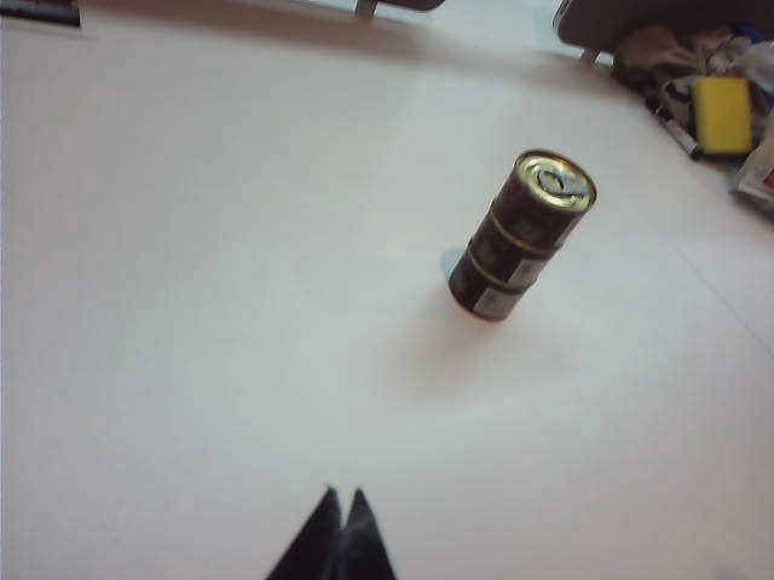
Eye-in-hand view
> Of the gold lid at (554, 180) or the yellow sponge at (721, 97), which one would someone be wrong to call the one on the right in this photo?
the gold lid
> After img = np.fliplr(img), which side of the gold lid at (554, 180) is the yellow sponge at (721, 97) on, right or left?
left
